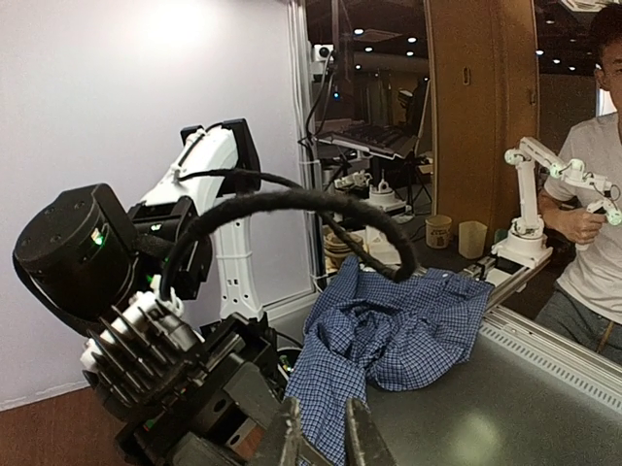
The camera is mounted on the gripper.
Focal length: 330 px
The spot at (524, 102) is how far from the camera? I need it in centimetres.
216cm, roughly.

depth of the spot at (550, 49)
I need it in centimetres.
Estimated at 351cm.

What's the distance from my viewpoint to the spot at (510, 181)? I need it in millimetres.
Somewhere near 2258mm.

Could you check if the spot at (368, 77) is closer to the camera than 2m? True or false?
false

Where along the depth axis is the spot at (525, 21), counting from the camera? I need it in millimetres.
The camera is 1930mm from the spot at (525, 21).

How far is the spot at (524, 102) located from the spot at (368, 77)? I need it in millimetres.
Roughly 2078mm.

